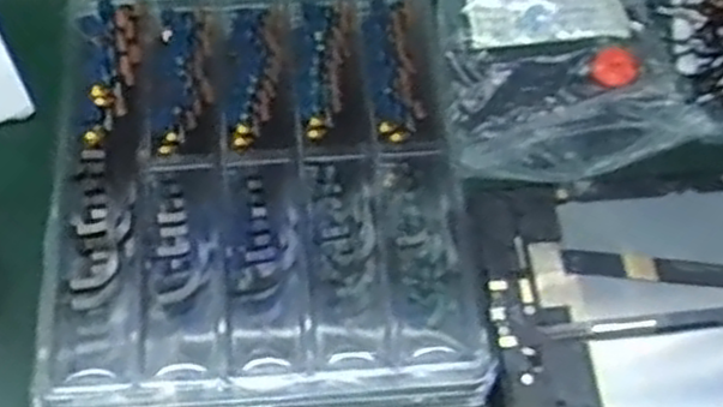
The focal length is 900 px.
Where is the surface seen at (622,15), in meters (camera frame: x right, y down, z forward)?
(0.163, -0.117, 0.567)

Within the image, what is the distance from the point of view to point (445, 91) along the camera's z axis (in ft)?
1.79

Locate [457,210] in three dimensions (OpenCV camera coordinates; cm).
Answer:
(5.2, 0.4, 49.0)

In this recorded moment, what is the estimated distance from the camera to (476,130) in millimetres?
536

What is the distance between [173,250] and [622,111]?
0.27 m

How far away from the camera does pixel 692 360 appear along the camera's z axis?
45.1cm

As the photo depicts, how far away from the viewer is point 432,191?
0.50m

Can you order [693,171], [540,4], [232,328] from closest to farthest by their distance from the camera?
[232,328], [693,171], [540,4]

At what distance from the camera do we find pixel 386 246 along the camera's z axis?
482mm

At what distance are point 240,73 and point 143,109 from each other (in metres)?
0.06

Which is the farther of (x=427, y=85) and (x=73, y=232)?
(x=427, y=85)

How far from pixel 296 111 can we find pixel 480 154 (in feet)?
0.36

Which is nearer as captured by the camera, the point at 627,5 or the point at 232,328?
the point at 232,328

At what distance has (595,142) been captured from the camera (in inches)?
20.46

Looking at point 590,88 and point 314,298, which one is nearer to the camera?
point 314,298

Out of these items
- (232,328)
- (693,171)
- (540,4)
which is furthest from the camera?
(540,4)

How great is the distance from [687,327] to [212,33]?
32.2cm

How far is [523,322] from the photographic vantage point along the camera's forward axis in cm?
45.5

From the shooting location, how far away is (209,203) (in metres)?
0.49

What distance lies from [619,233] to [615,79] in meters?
0.11

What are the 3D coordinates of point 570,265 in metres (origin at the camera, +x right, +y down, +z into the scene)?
(0.109, 0.033, 0.472)

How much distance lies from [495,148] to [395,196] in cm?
7.3

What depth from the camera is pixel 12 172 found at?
0.55m
